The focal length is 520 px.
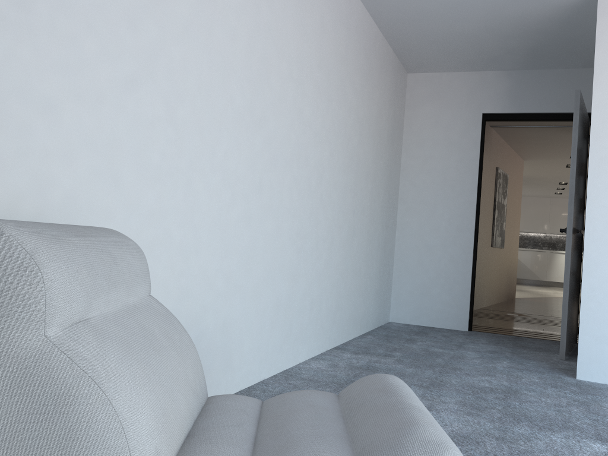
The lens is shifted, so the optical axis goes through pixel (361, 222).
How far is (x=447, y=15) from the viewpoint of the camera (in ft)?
12.8

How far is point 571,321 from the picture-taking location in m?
4.14

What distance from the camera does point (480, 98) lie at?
5.04 metres

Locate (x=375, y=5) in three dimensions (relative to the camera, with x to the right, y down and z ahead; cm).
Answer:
(11, -160, 385)

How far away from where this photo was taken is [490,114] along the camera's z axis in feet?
16.5

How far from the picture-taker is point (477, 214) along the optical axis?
16.4 feet

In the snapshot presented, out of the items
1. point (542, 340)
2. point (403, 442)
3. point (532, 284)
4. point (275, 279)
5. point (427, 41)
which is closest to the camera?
point (403, 442)

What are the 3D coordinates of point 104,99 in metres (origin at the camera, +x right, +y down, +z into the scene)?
(-0.78, -0.38, 1.59)

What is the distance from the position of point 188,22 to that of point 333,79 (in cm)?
152

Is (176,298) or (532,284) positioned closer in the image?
(176,298)

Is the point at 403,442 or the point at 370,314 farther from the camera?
the point at 370,314

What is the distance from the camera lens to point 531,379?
10.4ft

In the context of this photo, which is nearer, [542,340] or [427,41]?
[427,41]

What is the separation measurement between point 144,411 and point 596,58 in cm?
340

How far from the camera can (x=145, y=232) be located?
1.80m

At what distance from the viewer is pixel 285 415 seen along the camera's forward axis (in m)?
1.15

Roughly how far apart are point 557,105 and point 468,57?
947 mm

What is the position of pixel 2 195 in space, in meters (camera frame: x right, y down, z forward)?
(-0.90, -0.07, 1.31)

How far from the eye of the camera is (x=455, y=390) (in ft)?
9.08

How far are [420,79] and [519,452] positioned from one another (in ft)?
13.1

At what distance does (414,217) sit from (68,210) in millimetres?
3913

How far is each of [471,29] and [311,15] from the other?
1658 millimetres

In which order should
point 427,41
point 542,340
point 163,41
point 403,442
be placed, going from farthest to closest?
point 542,340 > point 427,41 > point 163,41 > point 403,442
